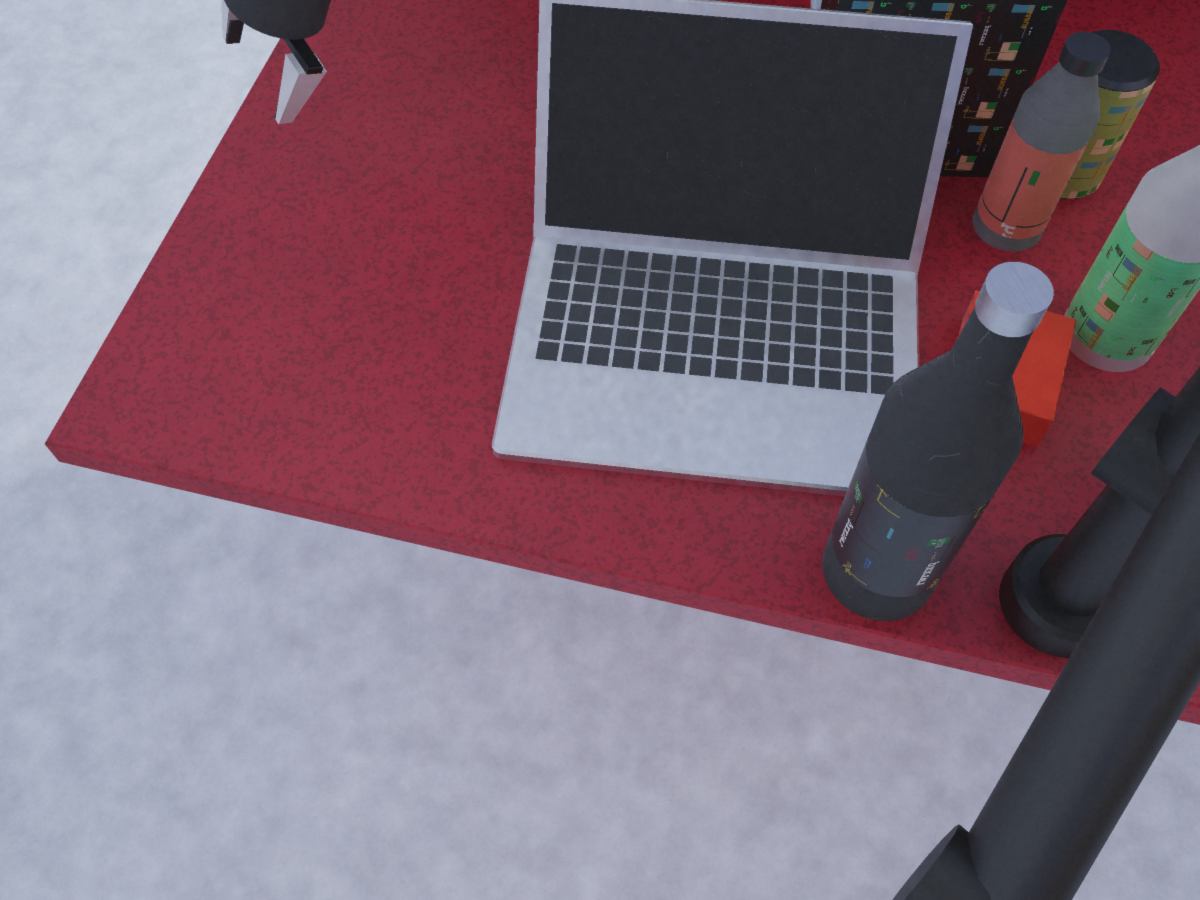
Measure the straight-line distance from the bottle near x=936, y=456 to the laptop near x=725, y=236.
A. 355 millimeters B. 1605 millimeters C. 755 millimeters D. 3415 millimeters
A
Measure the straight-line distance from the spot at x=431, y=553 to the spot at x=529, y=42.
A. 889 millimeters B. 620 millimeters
A
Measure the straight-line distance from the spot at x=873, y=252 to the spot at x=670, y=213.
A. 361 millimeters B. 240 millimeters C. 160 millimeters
C
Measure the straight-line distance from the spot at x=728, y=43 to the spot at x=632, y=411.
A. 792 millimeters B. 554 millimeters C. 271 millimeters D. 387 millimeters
C
